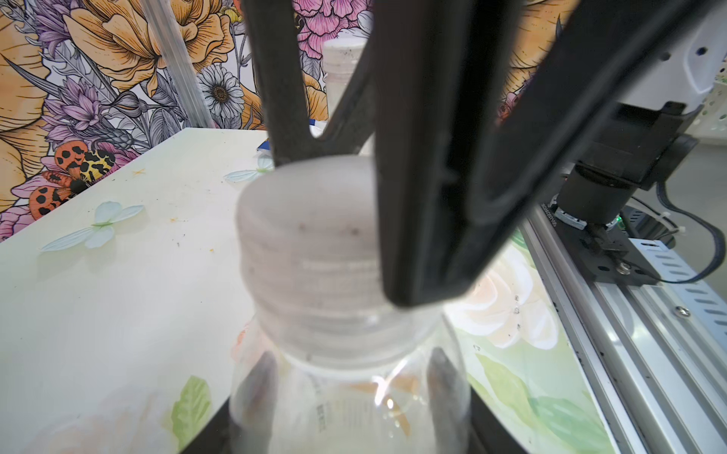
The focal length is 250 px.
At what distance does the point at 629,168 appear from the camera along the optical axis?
0.257 meters

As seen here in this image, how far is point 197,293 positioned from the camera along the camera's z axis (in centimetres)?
28.4

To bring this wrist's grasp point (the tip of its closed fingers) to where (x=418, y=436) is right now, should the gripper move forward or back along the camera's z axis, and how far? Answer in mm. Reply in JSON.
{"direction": "back", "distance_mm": 44}

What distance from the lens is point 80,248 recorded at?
1.127ft

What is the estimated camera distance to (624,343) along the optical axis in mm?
231

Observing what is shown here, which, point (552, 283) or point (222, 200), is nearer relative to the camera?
point (552, 283)

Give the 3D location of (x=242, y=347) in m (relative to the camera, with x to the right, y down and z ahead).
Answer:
(-0.106, 0.111, 0.238)

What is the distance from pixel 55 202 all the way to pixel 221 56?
418mm

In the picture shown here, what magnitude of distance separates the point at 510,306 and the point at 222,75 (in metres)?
0.731

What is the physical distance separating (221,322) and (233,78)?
1.905 feet

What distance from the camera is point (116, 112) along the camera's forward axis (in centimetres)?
50.1

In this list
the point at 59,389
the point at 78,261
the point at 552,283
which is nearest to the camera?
the point at 59,389

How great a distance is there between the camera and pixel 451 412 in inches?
2.58

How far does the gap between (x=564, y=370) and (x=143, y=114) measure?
0.797 m

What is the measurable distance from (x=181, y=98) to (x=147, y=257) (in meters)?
0.492

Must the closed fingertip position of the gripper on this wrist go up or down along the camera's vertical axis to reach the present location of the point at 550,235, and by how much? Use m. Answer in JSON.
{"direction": "up", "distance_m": 0.031}

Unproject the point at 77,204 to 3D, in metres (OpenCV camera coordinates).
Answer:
(-0.460, -0.024, 0.420)

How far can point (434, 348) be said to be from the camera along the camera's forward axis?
6.8 cm

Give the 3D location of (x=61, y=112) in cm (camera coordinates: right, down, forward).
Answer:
(-48.3, -16.3, 41.6)

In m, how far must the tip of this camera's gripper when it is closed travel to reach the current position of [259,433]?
0.040

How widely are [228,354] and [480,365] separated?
0.225m

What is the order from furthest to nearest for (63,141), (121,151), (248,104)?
1. (248,104)
2. (121,151)
3. (63,141)

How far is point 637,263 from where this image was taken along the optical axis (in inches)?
10.91

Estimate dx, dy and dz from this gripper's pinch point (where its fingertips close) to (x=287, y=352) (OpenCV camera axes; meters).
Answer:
(-0.017, -0.020, -0.033)

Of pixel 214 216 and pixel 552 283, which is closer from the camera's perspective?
pixel 552 283

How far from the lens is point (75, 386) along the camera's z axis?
220 millimetres

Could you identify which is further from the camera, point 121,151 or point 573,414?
point 121,151
